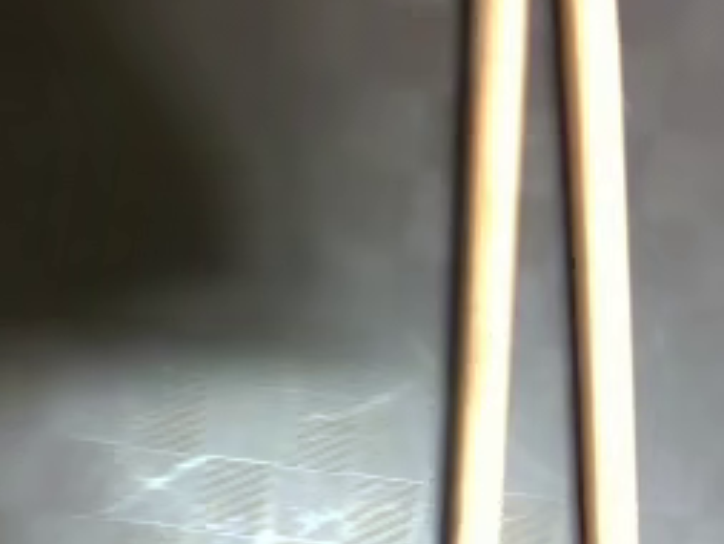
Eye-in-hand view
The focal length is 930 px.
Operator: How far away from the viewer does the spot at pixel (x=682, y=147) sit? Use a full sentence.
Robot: The camera depth at the spot at pixel (x=682, y=147) is 15.7 centimeters.
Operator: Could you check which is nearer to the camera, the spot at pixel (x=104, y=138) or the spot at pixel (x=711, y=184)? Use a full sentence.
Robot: Of the spot at pixel (x=104, y=138) and the spot at pixel (x=711, y=184), the lower depth value goes to the spot at pixel (x=104, y=138).
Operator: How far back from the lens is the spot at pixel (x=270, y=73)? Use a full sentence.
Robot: The distance between the lens and the spot at pixel (x=270, y=73) is 13.8 centimeters.
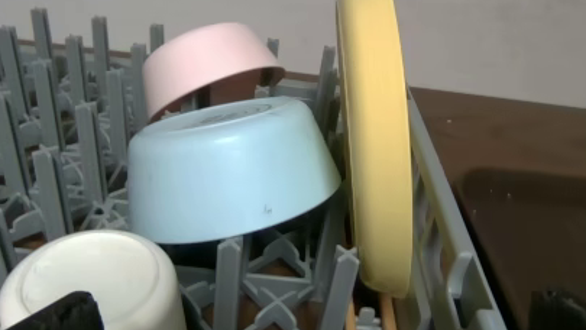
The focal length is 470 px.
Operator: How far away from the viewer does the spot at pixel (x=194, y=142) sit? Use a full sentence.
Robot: The camera depth at the spot at pixel (x=194, y=142) is 21.2 centimeters.
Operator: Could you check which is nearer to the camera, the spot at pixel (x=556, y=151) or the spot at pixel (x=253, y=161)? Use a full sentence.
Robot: Of the spot at pixel (x=556, y=151) and the spot at pixel (x=253, y=161), the lower depth value goes to the spot at pixel (x=253, y=161).
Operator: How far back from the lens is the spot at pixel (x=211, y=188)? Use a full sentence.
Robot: The distance between the lens and the spot at pixel (x=211, y=188) is 21.1 centimeters.
